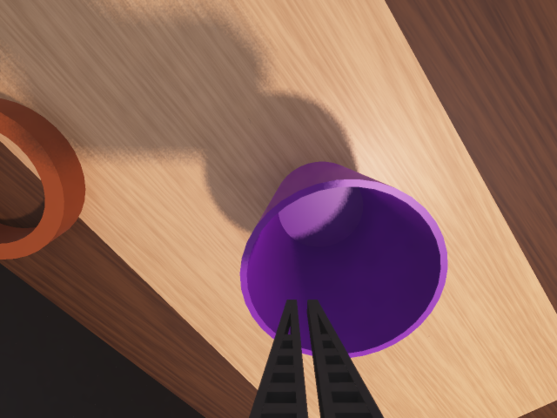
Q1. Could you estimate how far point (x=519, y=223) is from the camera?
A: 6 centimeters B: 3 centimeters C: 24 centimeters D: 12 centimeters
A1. C: 24 centimeters

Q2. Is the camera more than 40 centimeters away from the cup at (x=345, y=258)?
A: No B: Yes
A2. A: No

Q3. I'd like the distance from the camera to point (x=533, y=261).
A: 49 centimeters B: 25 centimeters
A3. B: 25 centimeters

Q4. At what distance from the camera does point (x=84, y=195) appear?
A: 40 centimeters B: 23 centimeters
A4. B: 23 centimeters

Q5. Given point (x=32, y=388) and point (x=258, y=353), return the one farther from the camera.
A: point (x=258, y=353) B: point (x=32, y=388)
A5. B: point (x=32, y=388)

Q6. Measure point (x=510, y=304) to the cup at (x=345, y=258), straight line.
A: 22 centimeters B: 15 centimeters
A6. B: 15 centimeters

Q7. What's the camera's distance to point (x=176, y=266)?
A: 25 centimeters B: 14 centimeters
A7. A: 25 centimeters

